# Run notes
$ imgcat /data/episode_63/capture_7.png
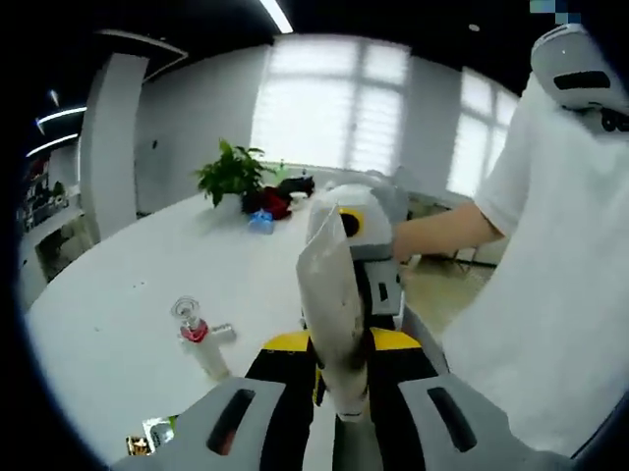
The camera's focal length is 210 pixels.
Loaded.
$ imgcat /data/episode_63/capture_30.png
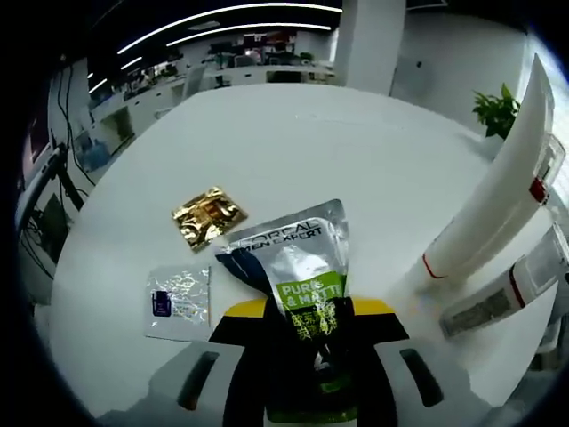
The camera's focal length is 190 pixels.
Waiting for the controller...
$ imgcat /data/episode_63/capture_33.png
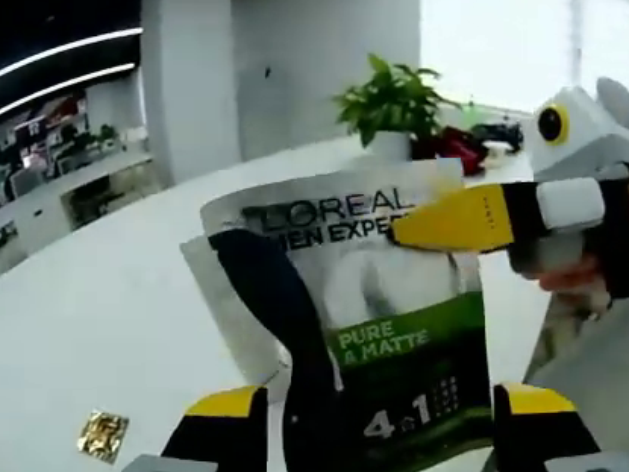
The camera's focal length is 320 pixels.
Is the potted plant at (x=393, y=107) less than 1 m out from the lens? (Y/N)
Y
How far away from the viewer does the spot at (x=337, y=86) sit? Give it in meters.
2.61 m
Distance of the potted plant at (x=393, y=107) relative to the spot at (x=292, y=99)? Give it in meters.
2.34 m
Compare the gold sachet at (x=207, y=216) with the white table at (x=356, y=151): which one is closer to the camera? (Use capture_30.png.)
the gold sachet
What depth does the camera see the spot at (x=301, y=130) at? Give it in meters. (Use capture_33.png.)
3.04 m
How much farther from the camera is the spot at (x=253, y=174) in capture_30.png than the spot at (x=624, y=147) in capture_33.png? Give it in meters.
0.11 m
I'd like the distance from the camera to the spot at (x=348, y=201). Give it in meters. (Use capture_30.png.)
0.20 m
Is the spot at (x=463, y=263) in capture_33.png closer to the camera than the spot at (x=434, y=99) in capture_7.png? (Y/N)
Y
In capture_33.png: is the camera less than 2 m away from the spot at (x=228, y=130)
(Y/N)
N
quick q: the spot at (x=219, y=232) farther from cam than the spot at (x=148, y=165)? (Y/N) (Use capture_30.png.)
N
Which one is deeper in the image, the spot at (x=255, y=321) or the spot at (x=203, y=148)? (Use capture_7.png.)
the spot at (x=203, y=148)
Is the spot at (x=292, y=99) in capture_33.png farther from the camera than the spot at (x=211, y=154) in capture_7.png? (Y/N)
Y
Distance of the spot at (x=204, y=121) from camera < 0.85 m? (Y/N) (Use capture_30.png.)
Y
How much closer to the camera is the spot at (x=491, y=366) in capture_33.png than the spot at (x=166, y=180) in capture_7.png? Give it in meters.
1.81 m
